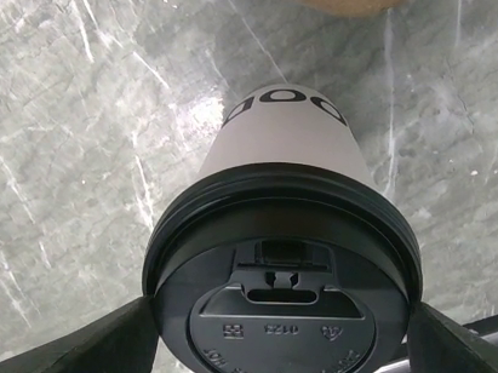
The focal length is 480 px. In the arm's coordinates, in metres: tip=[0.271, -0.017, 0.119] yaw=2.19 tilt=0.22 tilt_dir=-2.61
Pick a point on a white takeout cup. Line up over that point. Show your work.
White takeout cup: at (280, 141)
Where the gripper would land: (282, 308)
Error right in the image ≈ -0.001 m
Error up in the image ≈ 0.041 m
Image right, in the arm's axes = (cos(yaw), sin(yaw)) = (cos(2.19), sin(2.19)) = (-0.580, 0.814)
Image up, in the arm's axes = (-sin(yaw), cos(yaw)) = (-0.814, -0.580)
Move = error right × image right + error up × image up = -0.001 × (-0.580, 0.814) + 0.041 × (-0.814, -0.580) = (-0.033, -0.025) m
Target = tip + move = (0.271, -0.017) + (-0.033, -0.025) = (0.238, -0.042) m
Distance to move = √((-0.033)² + (-0.025)²) = 0.041 m
Lined up before moving (within 0.02 m)? 0.041 ≥ 0.02, so no
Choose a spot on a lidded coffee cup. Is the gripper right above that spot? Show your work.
Lidded coffee cup: at (280, 287)
Where the gripper would land: (282, 308)
Error right in the image ≈ 0.000 m
Error up in the image ≈ 0.015 m
Image right, in the arm's axes = (cos(yaw), sin(yaw)) = (cos(2.19), sin(2.19)) = (-0.580, 0.814)
Image up, in the arm's axes = (-sin(yaw), cos(yaw)) = (-0.814, -0.580)
Move = error right × image right + error up × image up = 0.000 × (-0.580, 0.814) + 0.015 × (-0.814, -0.580) = (-0.012, -0.009) m
Target = tip + move = (0.271, -0.017) + (-0.012, -0.009) = (0.259, -0.026) m
Distance to move = √((-0.012)² + (-0.009)²) = 0.015 m
Lined up (within 0.02 m)? 0.015 < 0.02, so yes
